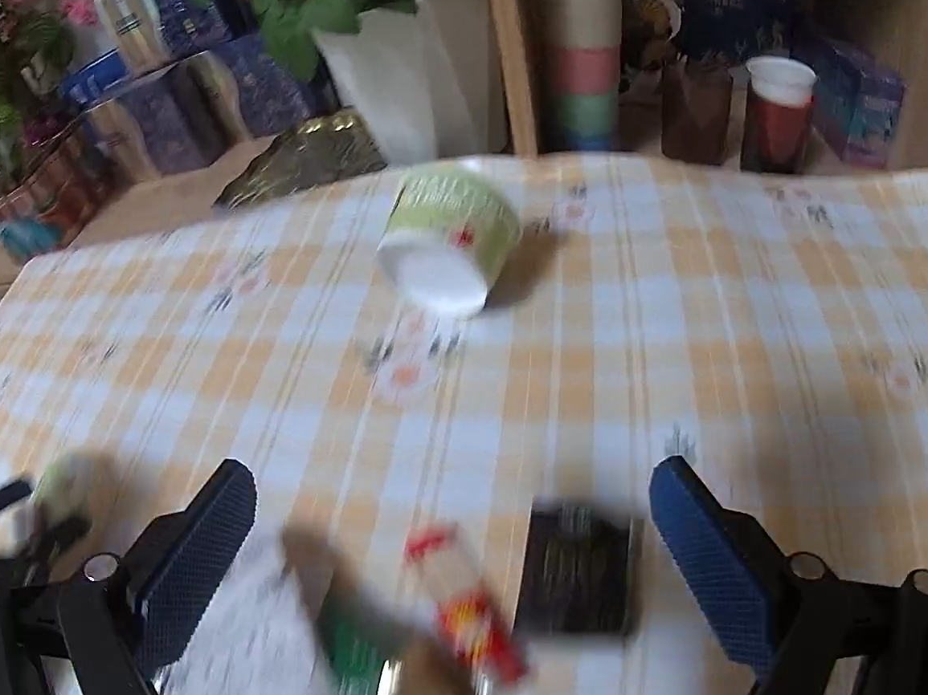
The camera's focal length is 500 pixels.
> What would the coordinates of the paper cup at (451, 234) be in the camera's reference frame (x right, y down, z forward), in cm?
(-0.1, -5.1, 26.6)
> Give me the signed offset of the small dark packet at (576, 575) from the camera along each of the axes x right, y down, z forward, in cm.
(5.0, 10.3, 18.2)
